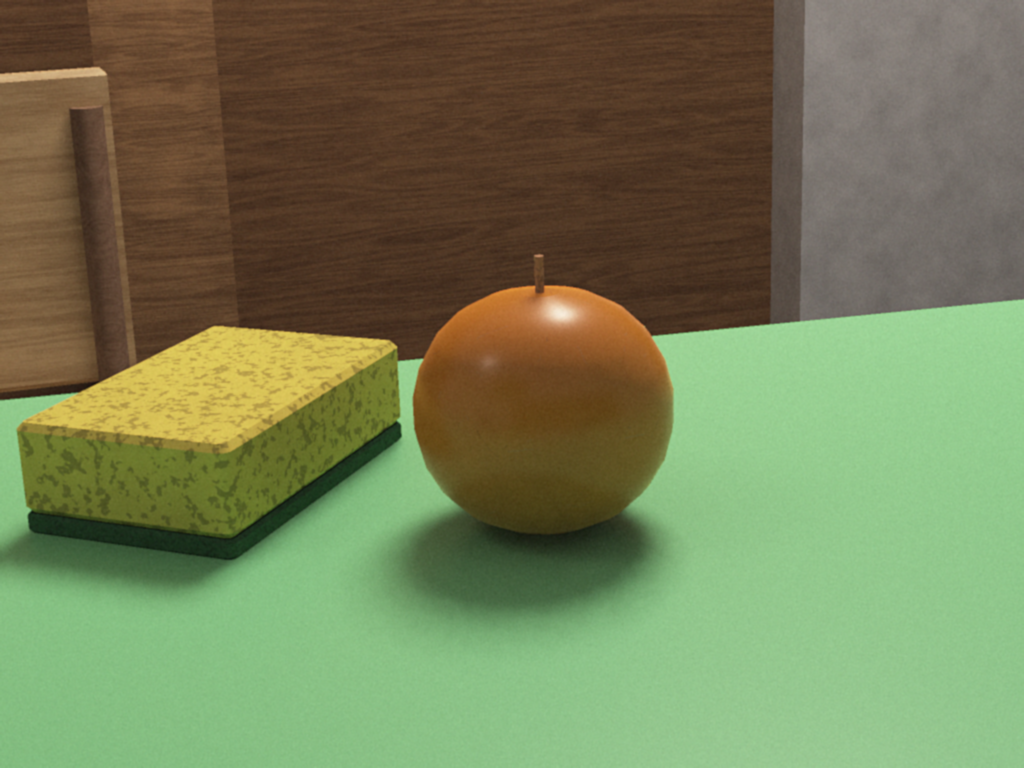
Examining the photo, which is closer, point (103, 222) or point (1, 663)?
point (1, 663)

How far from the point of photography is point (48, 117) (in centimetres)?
146.2

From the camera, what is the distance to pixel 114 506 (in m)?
0.482

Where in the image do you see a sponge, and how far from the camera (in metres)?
(210,440), 0.468 metres

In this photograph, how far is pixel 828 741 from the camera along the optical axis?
370mm

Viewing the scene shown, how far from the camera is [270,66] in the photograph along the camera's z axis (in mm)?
2582

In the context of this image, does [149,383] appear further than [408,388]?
No

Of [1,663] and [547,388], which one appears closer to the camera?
[1,663]

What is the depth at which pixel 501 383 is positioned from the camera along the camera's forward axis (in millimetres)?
450

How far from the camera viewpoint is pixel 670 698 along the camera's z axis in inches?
15.36

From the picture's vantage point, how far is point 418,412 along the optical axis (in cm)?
47.1

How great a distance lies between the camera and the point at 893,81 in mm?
2739

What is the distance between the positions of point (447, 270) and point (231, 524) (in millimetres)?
2294

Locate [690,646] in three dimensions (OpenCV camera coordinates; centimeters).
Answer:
(4.2, 6.2, 41.5)

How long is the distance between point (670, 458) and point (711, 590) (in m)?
0.099

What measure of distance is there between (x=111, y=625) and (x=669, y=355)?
10.62 inches

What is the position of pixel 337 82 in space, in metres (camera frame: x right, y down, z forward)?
(-0.262, -0.452, 2.619)

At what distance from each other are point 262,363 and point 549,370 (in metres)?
0.122
